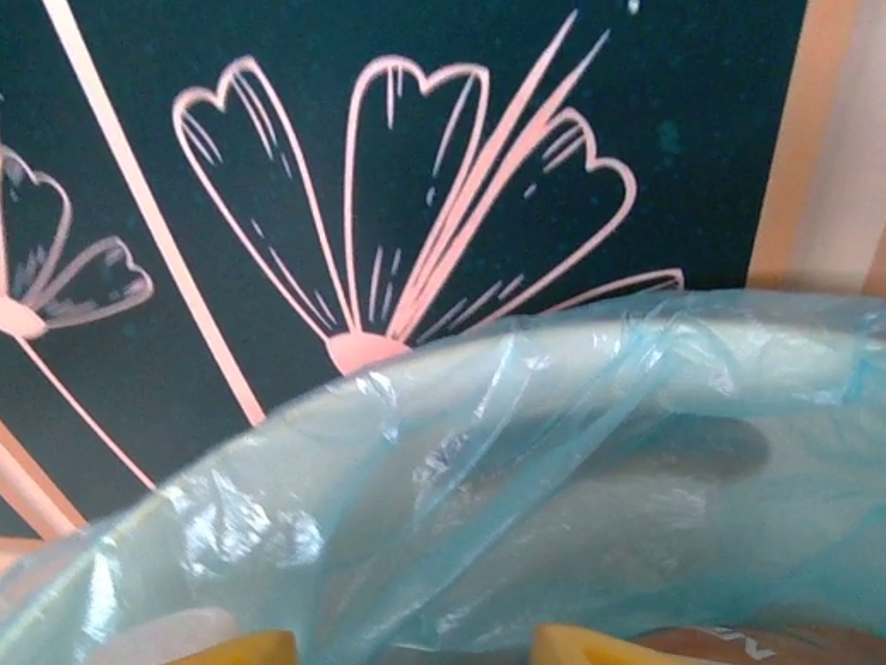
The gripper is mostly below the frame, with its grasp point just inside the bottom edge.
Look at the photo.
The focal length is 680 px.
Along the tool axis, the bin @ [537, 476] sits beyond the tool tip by 3 inches.
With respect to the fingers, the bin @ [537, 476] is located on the right.
